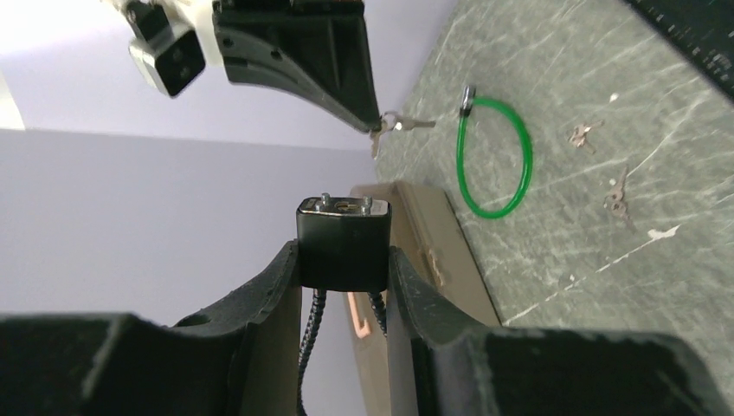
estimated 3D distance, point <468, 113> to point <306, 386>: 25.0 in
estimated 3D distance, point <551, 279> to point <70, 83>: 39.6 in
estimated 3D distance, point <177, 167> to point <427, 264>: 26.3 in
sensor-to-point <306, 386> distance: 29.7 in
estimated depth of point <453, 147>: 30.7 in
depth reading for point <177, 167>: 36.7 in
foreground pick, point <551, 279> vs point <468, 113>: point <551, 279>
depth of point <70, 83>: 30.9 in
